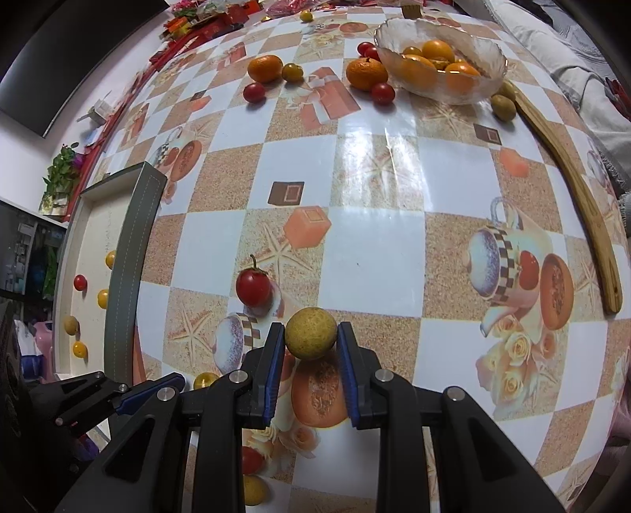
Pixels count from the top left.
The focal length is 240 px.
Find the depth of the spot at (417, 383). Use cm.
about 12.0 centimetres
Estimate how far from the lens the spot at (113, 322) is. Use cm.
about 16.0 centimetres
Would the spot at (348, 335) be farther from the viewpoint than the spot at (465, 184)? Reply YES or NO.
NO
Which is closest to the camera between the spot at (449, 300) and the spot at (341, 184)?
the spot at (449, 300)
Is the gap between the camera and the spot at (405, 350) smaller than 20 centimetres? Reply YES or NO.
YES
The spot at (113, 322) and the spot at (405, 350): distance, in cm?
about 23.2 centimetres
